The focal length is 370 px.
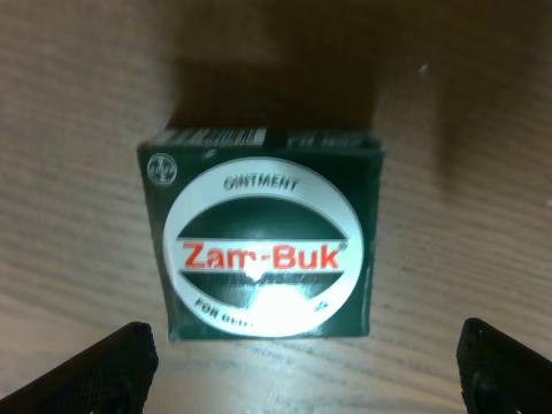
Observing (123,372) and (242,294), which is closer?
(123,372)

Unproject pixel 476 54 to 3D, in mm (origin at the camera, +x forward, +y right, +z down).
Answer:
(105, 58, -44)

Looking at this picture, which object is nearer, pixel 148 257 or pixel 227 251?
pixel 227 251

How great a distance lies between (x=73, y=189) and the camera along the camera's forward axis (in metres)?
0.128

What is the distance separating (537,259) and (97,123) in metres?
0.157

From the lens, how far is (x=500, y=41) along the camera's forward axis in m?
0.103

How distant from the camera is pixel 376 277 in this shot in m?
0.135

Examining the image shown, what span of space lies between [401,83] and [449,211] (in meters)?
0.046

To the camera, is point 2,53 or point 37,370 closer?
point 2,53

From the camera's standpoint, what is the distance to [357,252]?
0.099 meters

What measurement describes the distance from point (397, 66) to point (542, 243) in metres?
0.082

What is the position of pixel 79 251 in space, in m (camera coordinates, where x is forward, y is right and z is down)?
(0.137, -0.070, 0.016)

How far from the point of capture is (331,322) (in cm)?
10.7

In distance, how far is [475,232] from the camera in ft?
0.414

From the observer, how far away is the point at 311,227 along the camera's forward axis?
3.77 inches

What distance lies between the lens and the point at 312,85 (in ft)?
0.364

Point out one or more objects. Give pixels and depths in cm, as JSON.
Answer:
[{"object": "dark green Zam-Buk ointment box", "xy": [260, 235], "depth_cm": 9.7}]
